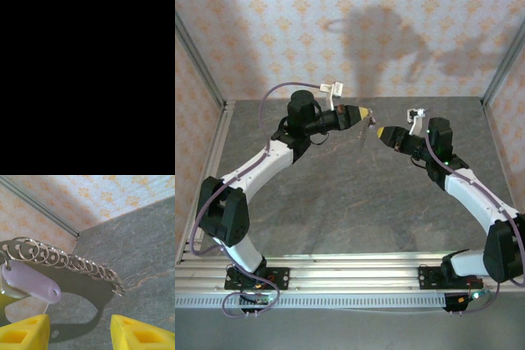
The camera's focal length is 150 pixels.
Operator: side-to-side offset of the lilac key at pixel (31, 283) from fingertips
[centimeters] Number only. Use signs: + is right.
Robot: -3.5
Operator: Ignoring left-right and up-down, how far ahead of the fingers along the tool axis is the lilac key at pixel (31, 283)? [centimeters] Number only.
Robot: 2.0
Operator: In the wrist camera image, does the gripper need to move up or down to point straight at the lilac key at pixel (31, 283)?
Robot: up
